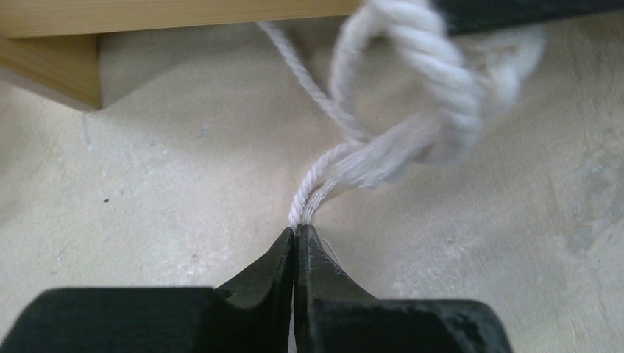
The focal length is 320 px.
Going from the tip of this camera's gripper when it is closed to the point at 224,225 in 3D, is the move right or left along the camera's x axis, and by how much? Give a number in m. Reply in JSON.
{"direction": "left", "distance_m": 0.036}

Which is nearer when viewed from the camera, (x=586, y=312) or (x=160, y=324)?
(x=160, y=324)

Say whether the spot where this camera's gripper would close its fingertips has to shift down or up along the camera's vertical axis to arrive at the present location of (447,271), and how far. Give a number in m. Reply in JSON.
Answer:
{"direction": "down", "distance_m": 0.020}

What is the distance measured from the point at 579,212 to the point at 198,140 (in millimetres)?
192

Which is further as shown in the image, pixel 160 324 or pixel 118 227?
pixel 118 227

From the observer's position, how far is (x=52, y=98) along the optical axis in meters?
0.133

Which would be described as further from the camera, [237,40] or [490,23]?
[237,40]

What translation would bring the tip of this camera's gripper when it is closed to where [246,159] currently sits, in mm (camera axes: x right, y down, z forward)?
(-27, -34, 6)

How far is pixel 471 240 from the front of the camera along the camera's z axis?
15.4 cm

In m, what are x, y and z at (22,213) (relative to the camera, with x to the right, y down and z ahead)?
(-0.142, 0.017, 0.151)

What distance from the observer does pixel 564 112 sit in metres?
0.159

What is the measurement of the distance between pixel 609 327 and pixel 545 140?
0.095 m

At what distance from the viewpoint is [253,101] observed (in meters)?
0.157

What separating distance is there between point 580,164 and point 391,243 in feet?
0.341

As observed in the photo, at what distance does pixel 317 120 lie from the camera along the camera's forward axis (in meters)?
0.157

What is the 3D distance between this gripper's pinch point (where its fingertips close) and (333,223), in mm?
17

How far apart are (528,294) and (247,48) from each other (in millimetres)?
184

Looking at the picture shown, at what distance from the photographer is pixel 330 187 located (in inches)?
5.78

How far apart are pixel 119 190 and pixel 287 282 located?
4.24 inches

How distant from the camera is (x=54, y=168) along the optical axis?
152mm

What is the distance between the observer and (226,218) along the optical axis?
0.152 m

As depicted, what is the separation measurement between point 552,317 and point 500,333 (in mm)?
162

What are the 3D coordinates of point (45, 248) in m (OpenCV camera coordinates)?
(-0.130, 0.033, 0.150)

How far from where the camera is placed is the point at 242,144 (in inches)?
6.11

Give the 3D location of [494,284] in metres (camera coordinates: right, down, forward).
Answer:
(0.086, 0.051, 0.152)
